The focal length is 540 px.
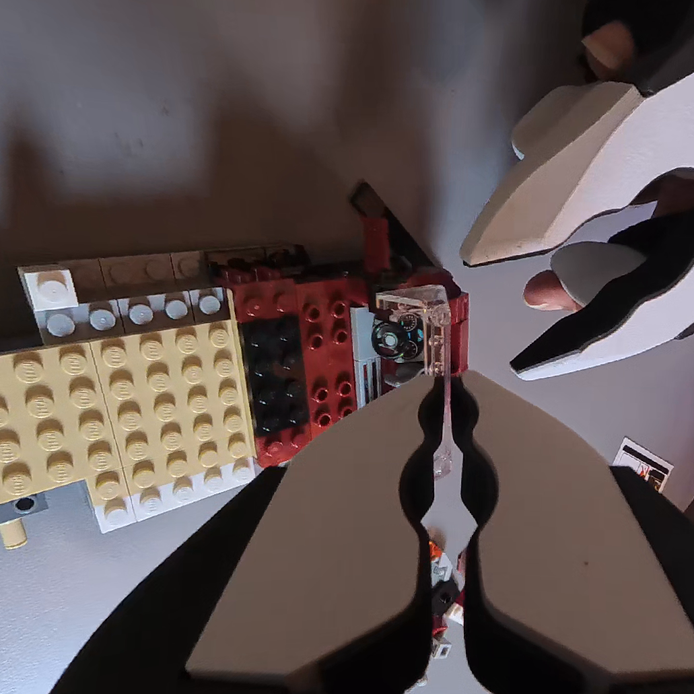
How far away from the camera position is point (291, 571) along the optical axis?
0.076m

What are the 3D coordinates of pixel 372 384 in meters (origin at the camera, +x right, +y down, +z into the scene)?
(0.010, 0.013, 0.168)

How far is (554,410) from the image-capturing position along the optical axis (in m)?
0.274

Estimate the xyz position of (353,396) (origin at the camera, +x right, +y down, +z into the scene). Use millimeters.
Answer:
(4, 17, 169)

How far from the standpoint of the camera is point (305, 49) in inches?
6.69

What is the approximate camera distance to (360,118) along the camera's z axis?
183 mm

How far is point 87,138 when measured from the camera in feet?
0.485

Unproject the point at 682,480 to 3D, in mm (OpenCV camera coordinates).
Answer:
(281, 113, 396)

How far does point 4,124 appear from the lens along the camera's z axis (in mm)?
140

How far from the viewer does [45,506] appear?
14.4 cm

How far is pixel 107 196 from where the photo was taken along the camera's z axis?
152mm

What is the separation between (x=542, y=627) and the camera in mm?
61
